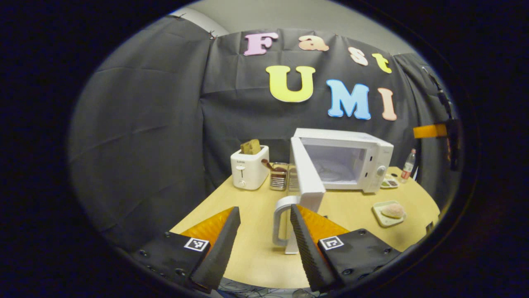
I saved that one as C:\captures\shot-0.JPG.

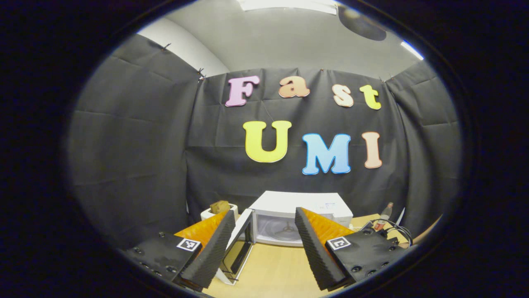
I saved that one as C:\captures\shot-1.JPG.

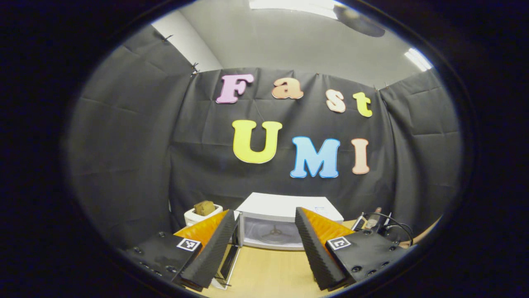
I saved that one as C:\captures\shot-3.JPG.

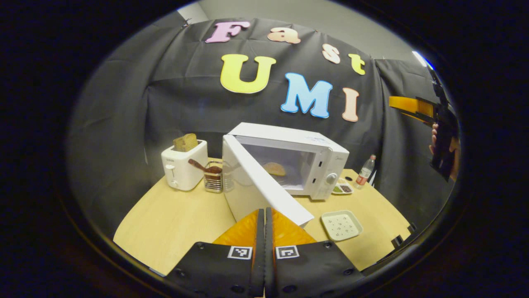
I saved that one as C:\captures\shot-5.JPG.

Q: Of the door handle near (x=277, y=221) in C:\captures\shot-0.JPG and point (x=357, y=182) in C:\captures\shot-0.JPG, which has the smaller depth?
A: The door handle near (x=277, y=221) in C:\captures\shot-0.JPG is nearer.
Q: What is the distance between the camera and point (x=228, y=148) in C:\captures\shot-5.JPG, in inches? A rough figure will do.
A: That's 12 inches.
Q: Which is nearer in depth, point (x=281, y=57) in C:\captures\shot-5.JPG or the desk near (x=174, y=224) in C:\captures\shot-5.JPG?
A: Looks like the desk near (x=174, y=224) in C:\captures\shot-5.JPG.
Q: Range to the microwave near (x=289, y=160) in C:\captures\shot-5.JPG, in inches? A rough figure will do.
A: 25 inches, roughly.
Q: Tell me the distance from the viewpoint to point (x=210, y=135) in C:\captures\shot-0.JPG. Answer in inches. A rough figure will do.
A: It's roughly 35 inches from the lens.
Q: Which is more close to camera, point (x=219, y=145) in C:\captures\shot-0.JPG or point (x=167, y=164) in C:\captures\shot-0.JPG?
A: Point (x=167, y=164) in C:\captures\shot-0.JPG is closer to the camera.
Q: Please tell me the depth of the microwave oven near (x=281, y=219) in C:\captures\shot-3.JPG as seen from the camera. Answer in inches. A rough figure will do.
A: Maybe 17 inches.
